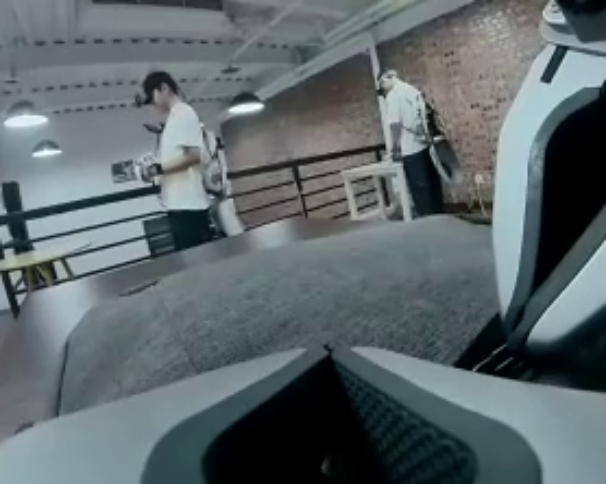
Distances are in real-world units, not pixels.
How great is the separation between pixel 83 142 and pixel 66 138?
0.31 m

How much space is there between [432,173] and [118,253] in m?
4.18

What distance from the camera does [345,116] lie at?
497.1 cm

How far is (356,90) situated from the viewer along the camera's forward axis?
4.63m

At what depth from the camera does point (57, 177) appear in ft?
15.47

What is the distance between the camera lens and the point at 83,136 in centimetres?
481.0

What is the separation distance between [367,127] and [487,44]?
7.030ft

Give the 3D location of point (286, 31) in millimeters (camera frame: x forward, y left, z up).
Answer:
(4060, 278, 2986)

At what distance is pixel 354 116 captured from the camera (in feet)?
15.90

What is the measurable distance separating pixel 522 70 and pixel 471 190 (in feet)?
5.20

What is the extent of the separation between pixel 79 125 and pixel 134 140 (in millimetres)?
972

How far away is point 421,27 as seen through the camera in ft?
11.43

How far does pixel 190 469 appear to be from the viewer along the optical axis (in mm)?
66

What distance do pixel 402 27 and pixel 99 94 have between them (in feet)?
16.70

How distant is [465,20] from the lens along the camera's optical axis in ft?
9.98

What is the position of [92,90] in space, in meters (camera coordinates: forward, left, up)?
(4.765, 3.703, 2.455)

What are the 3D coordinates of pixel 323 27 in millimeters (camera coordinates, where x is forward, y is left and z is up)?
(4195, -274, 3187)

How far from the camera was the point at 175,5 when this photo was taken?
2.75 meters
